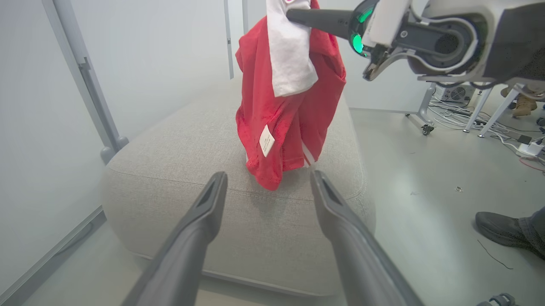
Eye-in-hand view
Can you see the seat? yep
